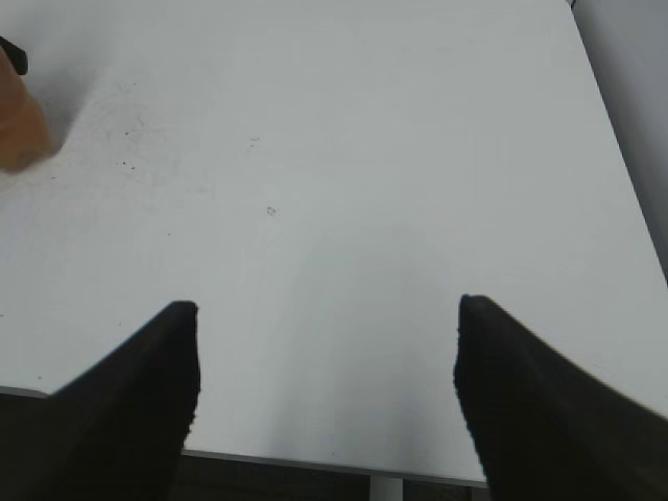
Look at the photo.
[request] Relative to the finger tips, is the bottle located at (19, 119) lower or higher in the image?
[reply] higher
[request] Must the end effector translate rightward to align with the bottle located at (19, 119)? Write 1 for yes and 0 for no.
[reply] 0
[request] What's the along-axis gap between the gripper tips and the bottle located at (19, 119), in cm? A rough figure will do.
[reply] ~28 centimeters
